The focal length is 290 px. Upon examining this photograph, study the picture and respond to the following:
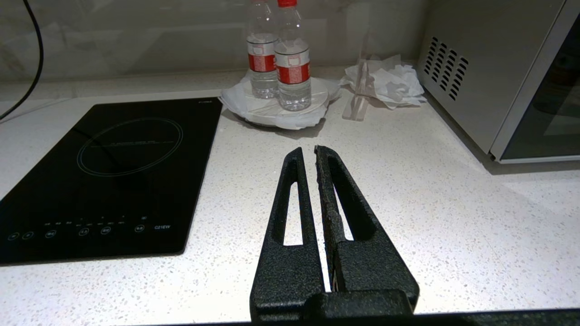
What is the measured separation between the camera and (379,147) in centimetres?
51.4

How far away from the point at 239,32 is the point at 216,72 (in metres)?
0.112

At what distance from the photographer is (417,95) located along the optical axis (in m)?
0.628

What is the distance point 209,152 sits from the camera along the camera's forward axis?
0.518 m

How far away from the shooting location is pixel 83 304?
31.8 cm

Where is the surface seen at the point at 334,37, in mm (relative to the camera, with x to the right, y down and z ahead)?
(100, -290, 673)

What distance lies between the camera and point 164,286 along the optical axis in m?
0.331

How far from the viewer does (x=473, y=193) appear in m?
0.427

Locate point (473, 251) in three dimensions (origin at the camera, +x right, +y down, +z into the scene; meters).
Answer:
(0.221, 0.106, 0.353)

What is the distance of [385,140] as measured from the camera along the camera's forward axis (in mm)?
530

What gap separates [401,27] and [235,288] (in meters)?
0.644

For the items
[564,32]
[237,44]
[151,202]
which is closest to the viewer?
[564,32]

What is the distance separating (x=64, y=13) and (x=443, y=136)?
2.626ft

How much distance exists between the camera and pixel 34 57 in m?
0.663

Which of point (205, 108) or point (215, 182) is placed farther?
point (205, 108)

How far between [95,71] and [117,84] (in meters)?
0.054

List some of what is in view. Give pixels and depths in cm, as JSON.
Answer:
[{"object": "speckled counter", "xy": [453, 218], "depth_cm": 39.2}]

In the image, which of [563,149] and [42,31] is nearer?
[563,149]
